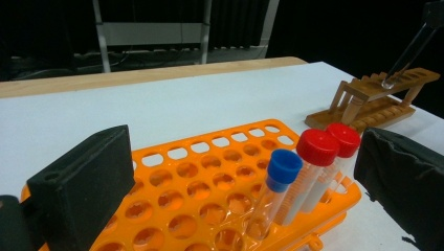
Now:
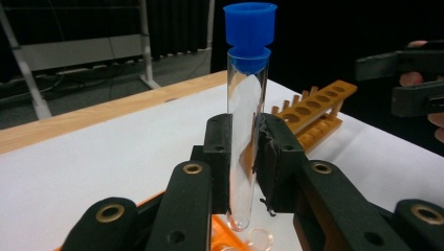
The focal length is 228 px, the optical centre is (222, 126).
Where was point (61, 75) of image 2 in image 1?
[127, 54]
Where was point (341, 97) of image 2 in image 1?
[423, 81]
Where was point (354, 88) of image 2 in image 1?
[436, 75]
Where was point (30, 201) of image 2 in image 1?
[146, 118]
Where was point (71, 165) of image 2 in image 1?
[171, 101]
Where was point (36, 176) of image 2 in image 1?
[146, 103]
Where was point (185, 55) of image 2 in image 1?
[238, 50]
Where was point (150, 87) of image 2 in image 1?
hidden
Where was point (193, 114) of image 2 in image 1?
[267, 83]
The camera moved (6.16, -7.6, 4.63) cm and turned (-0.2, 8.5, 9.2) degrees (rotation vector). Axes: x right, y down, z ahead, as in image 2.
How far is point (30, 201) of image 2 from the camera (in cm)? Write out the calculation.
Match in image 1: (146, 118)
Lens distortion: small
With the camera's turn undone = (146, 118) rotated by (0.2, -8.5, -9.2) degrees = (106, 133)
Parallax in x = 106 - 30 = 76 px
Pixels from centre = 106 - 222 = -116 px
Depth = (focal length × move right - pixels from centre × move ahead) / parallax = (228 × 6.16 - (-116) × 4.63) / 76 = (1404.48 - (-537.08)) / 76 = 1941.56 / 76 = 25.5 cm
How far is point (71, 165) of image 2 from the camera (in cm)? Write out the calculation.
Match in image 1: (171, 101)
Lens distortion: small
With the camera's turn undone = (171, 101) rotated by (0.2, -8.5, -9.2) degrees = (130, 111)
Parallax in x = 130 - 71 = 59 px
Pixels from centre = 130 - 222 = -92 px
Depth = (focal length × move right - pixels from centre × move ahead) / parallax = (228 × 6.16 - (-92) × 4.63) / 59 = (1404.48 - (-425.96)) / 59 = 1830.44 / 59 = 31.0 cm
